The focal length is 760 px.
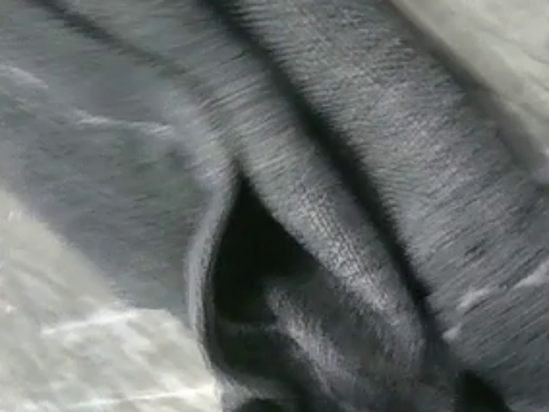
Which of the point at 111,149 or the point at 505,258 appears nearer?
the point at 505,258

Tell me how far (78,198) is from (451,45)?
0.253 ft

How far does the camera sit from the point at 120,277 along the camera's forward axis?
0.164m

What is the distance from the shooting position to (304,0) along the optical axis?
0.121 metres

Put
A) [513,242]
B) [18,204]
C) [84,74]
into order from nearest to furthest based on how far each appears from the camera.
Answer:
[513,242] → [84,74] → [18,204]

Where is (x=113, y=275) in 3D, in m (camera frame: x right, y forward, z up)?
(-0.033, 0.165, -0.015)

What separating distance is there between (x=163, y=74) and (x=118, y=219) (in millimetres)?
37

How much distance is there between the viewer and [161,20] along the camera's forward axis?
0.126 m

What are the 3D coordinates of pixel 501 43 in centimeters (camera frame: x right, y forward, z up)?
(3.5, 11.6, 2.5)

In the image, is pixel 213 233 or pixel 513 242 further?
pixel 213 233

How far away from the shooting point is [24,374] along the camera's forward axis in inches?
11.09

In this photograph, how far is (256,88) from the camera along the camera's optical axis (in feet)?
0.407

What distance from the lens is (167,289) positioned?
159 mm

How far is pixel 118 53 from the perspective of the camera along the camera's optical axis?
0.425 ft

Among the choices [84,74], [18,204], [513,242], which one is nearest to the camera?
[513,242]

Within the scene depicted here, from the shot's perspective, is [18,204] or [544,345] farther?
[18,204]

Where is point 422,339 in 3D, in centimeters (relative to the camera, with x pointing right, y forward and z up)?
(2.5, 12.4, -2.2)

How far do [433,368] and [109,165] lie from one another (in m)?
0.069

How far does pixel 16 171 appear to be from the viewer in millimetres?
159

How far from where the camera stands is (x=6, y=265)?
24.6 cm

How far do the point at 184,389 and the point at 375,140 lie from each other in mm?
129

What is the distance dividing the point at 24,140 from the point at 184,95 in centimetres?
4.1

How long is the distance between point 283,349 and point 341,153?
1.43 inches
